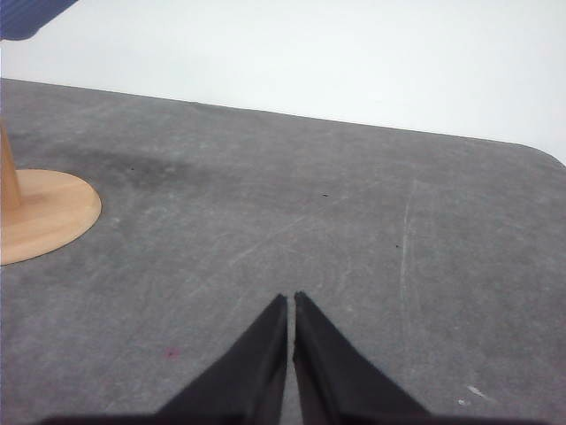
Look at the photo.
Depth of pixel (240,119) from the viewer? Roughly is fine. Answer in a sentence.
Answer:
Along the camera's viewing axis, pixel (240,119) is 67 cm out.
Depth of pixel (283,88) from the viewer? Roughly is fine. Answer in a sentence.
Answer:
Along the camera's viewing axis, pixel (283,88) is 69 cm out.
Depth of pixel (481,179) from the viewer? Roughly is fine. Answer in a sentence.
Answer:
Along the camera's viewing axis, pixel (481,179) is 55 cm out.
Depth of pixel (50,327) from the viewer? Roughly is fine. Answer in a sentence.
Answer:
Along the camera's viewing axis, pixel (50,327) is 26 cm out.
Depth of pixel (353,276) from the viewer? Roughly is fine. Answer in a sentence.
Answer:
Along the camera's viewing axis, pixel (353,276) is 34 cm out.
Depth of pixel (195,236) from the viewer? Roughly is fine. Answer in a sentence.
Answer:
Along the camera's viewing axis, pixel (195,236) is 36 cm out.
